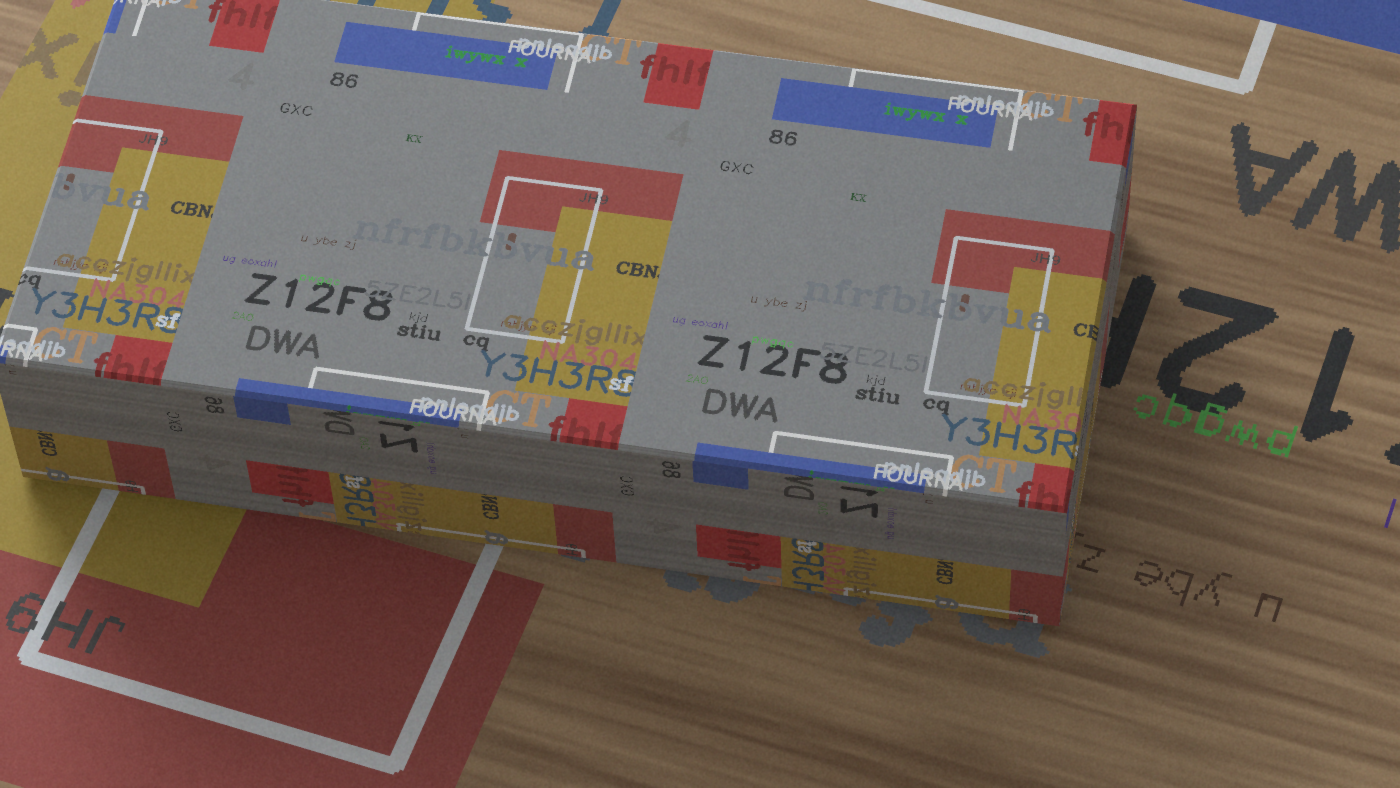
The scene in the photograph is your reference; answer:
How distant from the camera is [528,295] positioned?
0.751 metres

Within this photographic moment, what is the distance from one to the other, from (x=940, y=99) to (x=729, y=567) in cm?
8.8

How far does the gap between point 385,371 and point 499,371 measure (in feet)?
0.061

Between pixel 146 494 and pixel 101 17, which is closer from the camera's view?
pixel 146 494

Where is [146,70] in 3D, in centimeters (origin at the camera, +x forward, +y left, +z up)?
(78.1, 9.5, 5.6)

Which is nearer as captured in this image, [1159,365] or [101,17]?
[1159,365]

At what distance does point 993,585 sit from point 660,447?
0.198ft

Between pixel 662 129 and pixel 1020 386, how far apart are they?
0.080 m

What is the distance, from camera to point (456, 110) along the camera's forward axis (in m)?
0.774

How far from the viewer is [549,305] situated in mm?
750

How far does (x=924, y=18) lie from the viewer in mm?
828

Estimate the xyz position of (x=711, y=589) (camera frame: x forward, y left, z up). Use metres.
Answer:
(0.759, -0.002, -0.033)

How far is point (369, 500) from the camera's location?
760 millimetres

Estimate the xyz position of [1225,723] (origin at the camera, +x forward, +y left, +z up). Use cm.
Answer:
(74.1, -8.6, -5.4)

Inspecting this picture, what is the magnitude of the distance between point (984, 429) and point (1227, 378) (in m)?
0.066

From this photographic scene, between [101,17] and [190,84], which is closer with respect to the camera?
[190,84]

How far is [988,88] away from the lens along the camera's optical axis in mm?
773

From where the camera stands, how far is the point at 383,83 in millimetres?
778

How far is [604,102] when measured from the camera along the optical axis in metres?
0.774

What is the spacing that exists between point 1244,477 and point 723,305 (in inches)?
3.74

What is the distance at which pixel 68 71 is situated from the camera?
0.827m
